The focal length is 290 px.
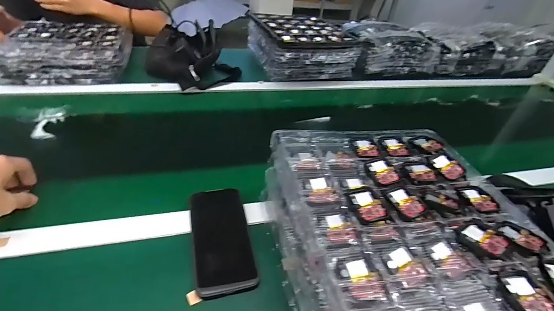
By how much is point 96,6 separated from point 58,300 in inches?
35.66

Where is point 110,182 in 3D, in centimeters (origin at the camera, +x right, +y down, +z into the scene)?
(-28.8, 4.7, 49.8)

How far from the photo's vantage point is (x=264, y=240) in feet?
1.32

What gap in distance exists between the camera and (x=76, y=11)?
86.7cm

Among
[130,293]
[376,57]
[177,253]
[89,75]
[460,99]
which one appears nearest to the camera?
[130,293]

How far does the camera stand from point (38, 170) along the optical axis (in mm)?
750

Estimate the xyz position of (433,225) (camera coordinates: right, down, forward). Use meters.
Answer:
(0.169, 0.076, 0.312)

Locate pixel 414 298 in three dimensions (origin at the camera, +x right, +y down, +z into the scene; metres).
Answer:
(0.122, 0.128, 0.256)

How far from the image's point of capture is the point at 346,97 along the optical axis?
982mm

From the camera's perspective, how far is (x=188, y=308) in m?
0.33

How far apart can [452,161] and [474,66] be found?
2.746 ft

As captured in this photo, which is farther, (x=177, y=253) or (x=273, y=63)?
(x=273, y=63)

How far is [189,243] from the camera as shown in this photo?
1.269 ft

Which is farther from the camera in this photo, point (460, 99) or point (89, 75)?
point (460, 99)

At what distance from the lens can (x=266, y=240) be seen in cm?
40.2

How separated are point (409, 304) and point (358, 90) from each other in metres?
0.83

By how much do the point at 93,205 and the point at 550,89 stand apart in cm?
169.3

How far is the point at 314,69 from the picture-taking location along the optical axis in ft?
2.77

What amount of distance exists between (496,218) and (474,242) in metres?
0.07

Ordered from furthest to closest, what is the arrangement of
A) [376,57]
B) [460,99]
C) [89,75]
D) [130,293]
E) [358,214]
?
1. [460,99]
2. [376,57]
3. [89,75]
4. [130,293]
5. [358,214]

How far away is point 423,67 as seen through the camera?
3.169 ft

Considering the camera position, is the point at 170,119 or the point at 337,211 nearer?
the point at 337,211

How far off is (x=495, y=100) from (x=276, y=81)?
983 millimetres
